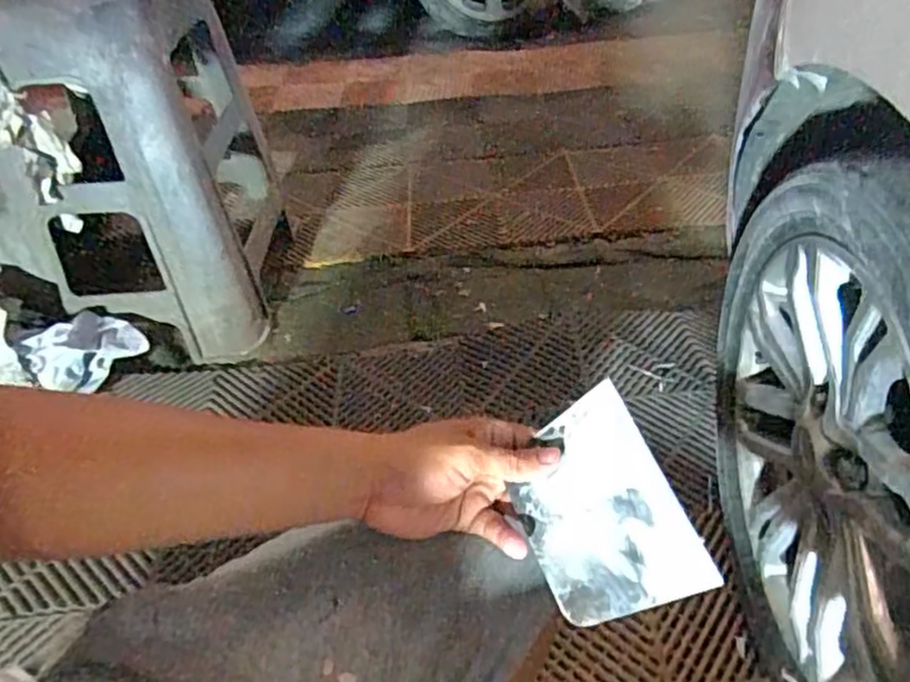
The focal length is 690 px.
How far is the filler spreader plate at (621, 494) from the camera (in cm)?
45.6
